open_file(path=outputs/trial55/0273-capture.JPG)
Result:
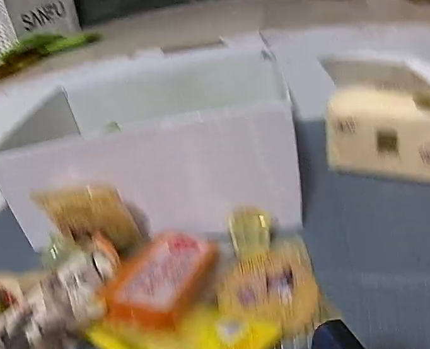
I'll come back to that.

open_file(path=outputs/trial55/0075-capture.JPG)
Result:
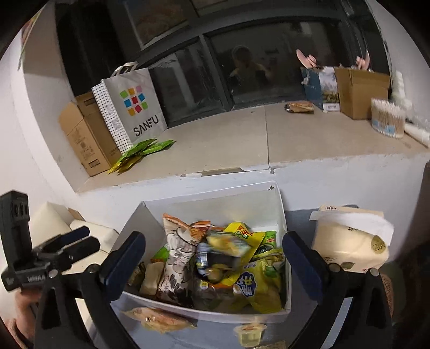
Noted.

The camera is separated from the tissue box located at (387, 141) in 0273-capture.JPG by 37 cm.
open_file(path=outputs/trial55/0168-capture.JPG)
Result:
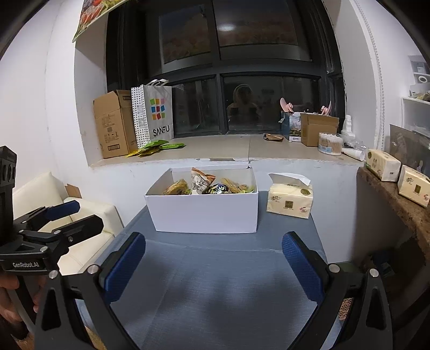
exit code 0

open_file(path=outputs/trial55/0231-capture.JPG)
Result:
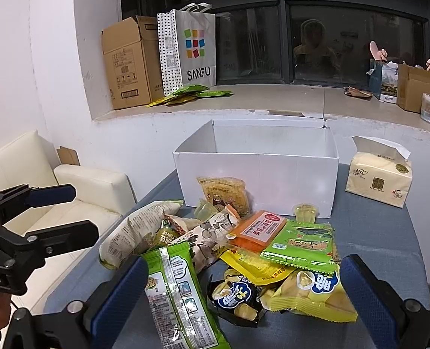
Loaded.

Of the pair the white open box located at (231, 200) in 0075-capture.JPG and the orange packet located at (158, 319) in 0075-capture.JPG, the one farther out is the white open box.
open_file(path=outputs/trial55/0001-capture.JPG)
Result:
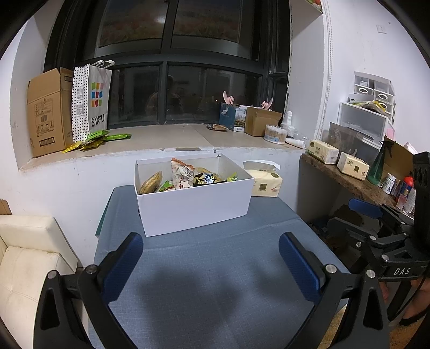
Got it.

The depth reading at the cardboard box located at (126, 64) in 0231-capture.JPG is 85 cm.
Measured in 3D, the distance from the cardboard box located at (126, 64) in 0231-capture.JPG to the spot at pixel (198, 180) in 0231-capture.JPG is 73 cm.
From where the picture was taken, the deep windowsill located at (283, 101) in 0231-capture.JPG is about 66 cm away.
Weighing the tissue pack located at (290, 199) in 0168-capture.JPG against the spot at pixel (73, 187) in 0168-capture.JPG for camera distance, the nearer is the tissue pack located at (290, 199) in 0168-capture.JPG.
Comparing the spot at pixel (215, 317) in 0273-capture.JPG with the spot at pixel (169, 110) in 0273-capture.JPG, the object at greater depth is the spot at pixel (169, 110) in 0273-capture.JPG.
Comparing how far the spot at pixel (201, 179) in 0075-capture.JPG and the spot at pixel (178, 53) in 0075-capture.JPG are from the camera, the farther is the spot at pixel (178, 53) in 0075-capture.JPG.
